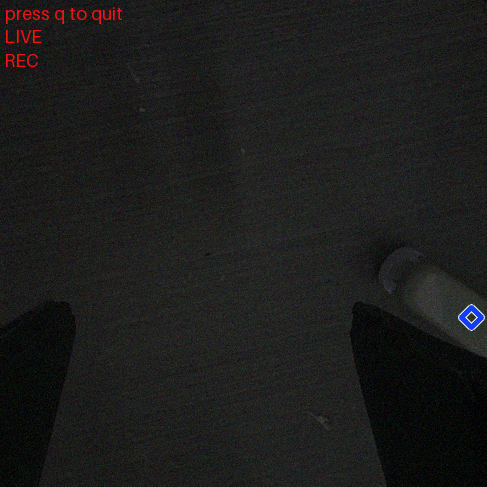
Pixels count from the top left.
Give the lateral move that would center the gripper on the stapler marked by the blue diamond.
The left/right displacement of the stapler marked by the blue diamond relative to the tool tip is 13.7 cm right.
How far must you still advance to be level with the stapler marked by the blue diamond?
For the fingertips to be even with the stapler marked by the blue diamond, the arm must advance 5.3 cm.
